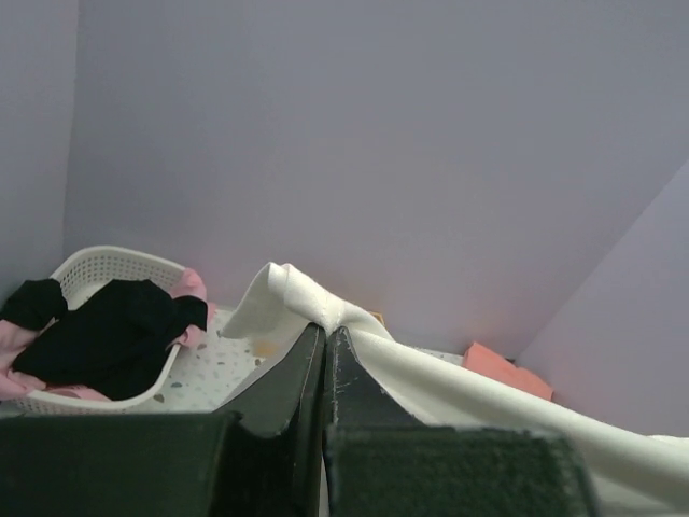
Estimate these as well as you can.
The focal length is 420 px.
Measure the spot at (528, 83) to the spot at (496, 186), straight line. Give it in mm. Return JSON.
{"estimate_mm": 211}

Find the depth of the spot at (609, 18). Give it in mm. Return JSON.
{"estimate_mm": 733}

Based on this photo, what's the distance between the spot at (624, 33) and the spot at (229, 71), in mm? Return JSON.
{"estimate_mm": 707}

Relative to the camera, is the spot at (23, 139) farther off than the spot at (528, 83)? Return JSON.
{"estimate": false}

